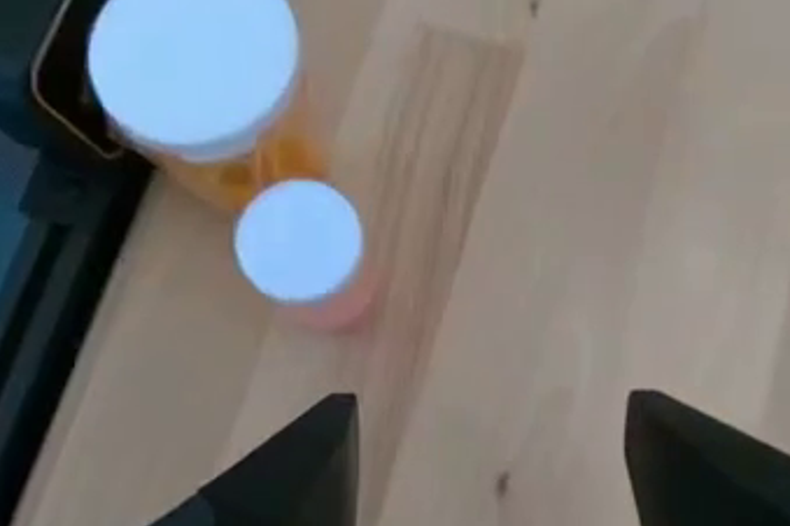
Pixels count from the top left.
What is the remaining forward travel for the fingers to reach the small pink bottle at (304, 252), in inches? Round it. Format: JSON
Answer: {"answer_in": 2}
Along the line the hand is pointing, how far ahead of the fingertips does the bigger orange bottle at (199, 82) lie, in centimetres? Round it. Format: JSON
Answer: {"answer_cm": 7}
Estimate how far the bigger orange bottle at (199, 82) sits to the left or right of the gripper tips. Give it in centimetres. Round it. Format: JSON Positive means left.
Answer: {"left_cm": 6}
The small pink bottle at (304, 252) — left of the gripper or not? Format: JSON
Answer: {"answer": true}
